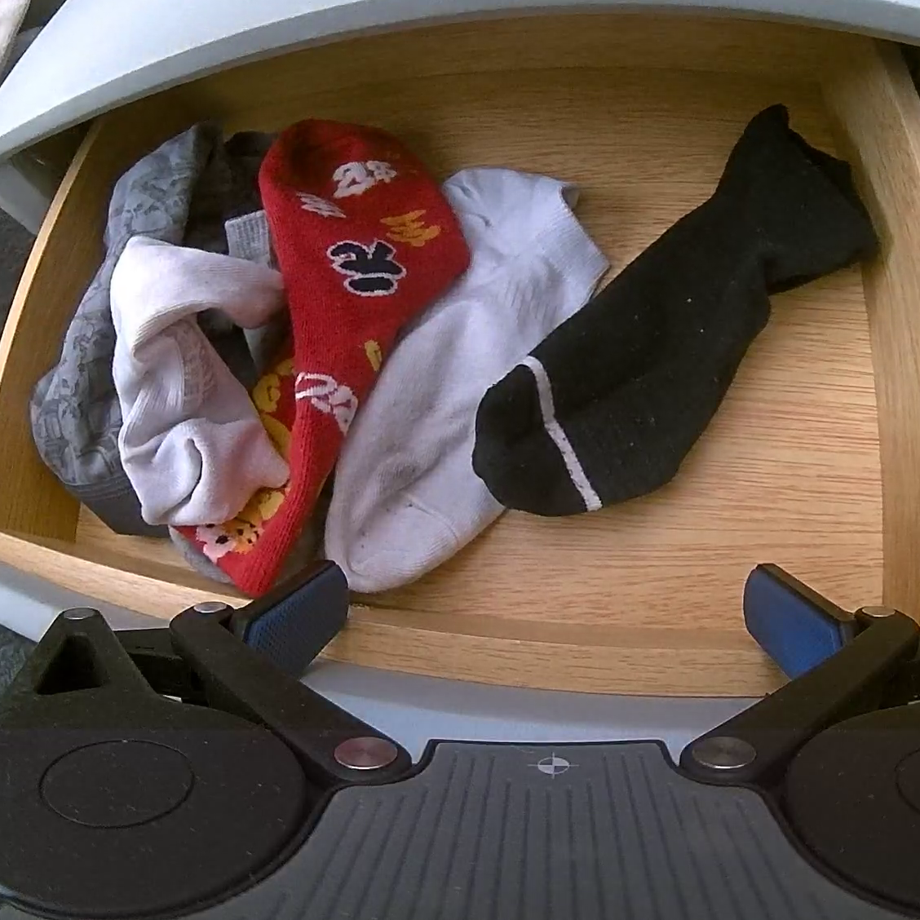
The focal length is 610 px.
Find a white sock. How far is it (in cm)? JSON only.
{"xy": [409, 503], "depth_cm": 19.4}
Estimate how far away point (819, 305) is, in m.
0.21
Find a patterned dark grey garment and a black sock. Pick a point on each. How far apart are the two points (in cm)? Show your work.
Patterned dark grey garment: at (168, 198), depth ~ 18.1 cm
Black sock: at (608, 404), depth ~ 19.3 cm
Offset across the image ~ 17.8 cm
Depth offset = 19.3 - 18.1 = 1.2 cm
Distance = sqrt(offset across the image**2 + depth offset**2) = sqrt(17.8**2 + 1.2**2) = 17.8 cm
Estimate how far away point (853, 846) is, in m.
0.04
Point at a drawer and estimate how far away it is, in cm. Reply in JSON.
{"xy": [848, 459], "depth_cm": 20.0}
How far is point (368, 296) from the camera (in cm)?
19.0
